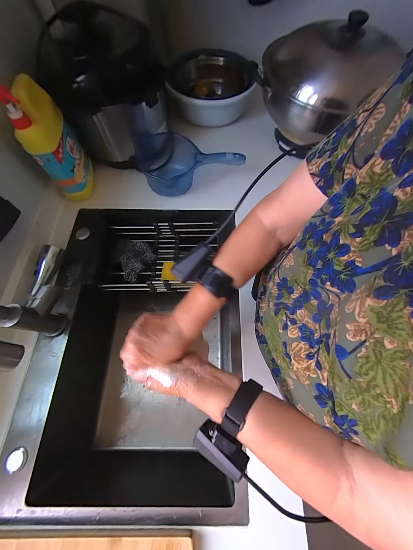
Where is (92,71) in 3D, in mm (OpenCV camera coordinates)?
(-235, -422, 429)

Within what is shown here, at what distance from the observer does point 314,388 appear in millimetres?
204

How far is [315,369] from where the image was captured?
0.673 feet

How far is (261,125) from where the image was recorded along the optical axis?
0.706m

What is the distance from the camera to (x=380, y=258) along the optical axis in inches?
5.90

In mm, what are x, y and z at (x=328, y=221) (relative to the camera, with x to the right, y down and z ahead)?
(113, -51, 191)

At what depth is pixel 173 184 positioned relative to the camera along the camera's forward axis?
57.2 centimetres

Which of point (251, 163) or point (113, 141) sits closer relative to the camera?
point (113, 141)

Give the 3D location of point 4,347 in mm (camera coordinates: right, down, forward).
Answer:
(-177, 62, 194)

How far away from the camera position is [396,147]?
13.9cm

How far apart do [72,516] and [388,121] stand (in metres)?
0.677

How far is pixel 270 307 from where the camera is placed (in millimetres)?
274

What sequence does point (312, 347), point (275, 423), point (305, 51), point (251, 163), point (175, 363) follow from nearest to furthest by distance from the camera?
point (312, 347), point (275, 423), point (175, 363), point (305, 51), point (251, 163)

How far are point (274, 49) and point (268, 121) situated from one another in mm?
187

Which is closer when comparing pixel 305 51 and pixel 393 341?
pixel 393 341

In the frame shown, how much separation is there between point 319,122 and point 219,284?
18.11 inches

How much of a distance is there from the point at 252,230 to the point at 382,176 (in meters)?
0.174

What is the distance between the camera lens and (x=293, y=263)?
0.765 feet

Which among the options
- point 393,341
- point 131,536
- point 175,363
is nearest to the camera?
point 393,341

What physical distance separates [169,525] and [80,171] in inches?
29.89

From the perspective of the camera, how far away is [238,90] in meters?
0.746

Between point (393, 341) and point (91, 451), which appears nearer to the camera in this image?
point (393, 341)
